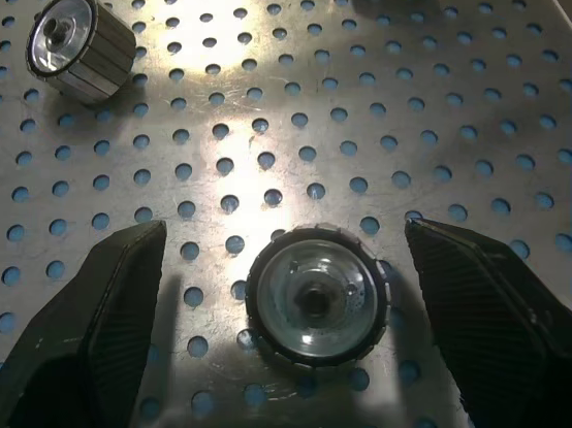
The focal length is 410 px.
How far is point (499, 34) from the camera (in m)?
0.164
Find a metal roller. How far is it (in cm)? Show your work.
Pixel: (80, 47)
Edges: (40, 15), (121, 83)
Size in pixels = √((121 − 40)² + (83 − 15)²) = 106 px
Real size ≈ 4.0 cm
Distance from the camera = focal length × real size / size in pixels = 410 × 4.0 / 106 = 15.5 cm
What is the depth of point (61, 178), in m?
0.148
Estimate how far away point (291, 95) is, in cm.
15.7
